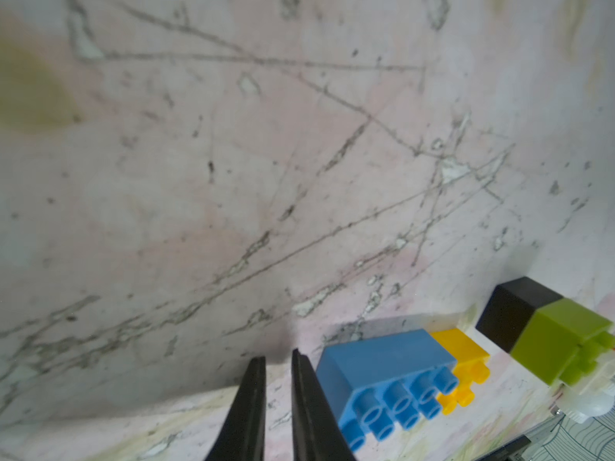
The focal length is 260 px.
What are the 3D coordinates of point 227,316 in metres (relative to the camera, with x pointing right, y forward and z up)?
(-0.025, 0.078, -0.025)

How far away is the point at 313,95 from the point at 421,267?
85mm

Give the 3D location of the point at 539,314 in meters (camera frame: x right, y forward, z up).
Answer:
(0.117, 0.147, -0.040)

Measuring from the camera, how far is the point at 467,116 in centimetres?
9.2

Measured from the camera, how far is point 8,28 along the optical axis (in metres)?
0.035

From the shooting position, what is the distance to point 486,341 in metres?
0.194

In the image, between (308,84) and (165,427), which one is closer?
(308,84)

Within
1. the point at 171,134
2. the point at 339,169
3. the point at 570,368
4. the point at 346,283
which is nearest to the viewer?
the point at 171,134

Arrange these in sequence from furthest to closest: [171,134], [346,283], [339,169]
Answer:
1. [346,283]
2. [339,169]
3. [171,134]

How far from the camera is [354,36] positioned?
2.44 inches

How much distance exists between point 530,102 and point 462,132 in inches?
1.35

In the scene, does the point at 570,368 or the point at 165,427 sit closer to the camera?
the point at 165,427

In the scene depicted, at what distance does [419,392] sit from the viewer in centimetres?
11.4

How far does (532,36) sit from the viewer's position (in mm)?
91

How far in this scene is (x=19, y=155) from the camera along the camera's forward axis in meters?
0.041

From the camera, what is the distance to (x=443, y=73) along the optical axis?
80mm

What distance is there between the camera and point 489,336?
0.169 meters

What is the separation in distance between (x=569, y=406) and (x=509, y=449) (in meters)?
0.100

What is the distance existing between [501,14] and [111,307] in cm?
13.1

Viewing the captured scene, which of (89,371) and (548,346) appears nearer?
(89,371)

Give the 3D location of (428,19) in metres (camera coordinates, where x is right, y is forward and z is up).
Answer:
(0.031, 0.070, 0.051)

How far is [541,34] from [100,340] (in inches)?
6.22

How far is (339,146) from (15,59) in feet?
0.217
